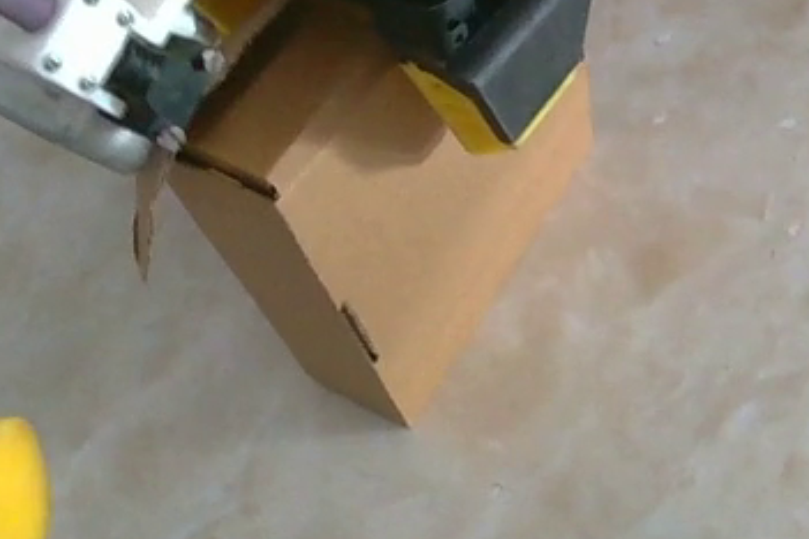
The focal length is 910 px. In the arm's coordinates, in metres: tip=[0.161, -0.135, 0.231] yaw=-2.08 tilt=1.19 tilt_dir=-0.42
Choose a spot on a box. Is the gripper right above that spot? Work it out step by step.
Box: at (372, 238)
Where the gripper would land: below the picture
Offset right in the picture ≈ -0.063 m
Offset up in the picture ≈ 0.125 m
Picture right, in the arm's axes = (cos(yaw), sin(yaw)) = (cos(-2.08), sin(-2.08)) = (-0.487, -0.873)
Picture up, in the arm's axes = (-sin(yaw), cos(yaw)) = (0.873, -0.487)
Move = offset right * picture right + offset up * picture up = -0.063 * (-0.487, -0.873) + 0.125 * (0.873, -0.487) = (0.140, -0.006) m
Goal = tip + move = (0.161, -0.135) + (0.140, -0.006) = (0.301, -0.141) m
Distance to move = sqrt(0.140^2 + (-0.006)^2) = 0.140 m
Lined up (within 0.02 m)? 0.140 >= 0.02, so no
